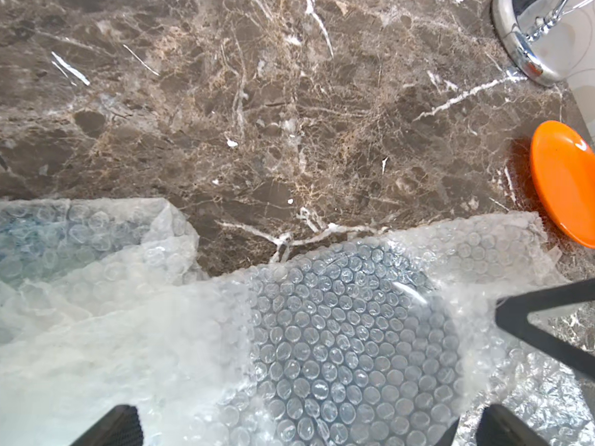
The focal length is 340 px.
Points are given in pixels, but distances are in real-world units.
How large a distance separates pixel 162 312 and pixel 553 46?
1.951 feet

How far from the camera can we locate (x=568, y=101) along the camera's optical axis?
1.610ft

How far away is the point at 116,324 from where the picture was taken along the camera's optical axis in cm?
15.7

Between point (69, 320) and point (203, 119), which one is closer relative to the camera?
point (69, 320)

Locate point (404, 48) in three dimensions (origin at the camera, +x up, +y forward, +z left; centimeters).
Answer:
(17.3, 36.3, -11.3)

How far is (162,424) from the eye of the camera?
0.152 m

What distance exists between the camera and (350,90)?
1.021 ft

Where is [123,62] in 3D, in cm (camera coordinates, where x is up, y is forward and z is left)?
(9.9, 23.1, 11.4)

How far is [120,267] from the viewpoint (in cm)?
16.6

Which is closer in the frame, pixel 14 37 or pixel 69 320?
pixel 69 320

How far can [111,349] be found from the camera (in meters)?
0.152

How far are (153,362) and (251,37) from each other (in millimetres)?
238

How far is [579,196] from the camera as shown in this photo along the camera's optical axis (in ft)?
1.352

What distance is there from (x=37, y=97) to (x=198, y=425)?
194 mm

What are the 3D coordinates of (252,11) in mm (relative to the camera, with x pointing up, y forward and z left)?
(165, 290, 37)

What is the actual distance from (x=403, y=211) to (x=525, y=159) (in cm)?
22.0

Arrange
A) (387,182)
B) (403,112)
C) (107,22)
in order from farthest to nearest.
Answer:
(403,112)
(387,182)
(107,22)

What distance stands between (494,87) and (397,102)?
0.173 metres

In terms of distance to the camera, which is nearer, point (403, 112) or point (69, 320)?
point (69, 320)

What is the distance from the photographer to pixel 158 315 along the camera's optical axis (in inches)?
6.62

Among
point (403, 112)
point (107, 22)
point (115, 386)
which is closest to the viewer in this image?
point (115, 386)

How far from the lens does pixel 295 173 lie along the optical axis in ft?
0.861

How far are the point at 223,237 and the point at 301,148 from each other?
3.72 inches
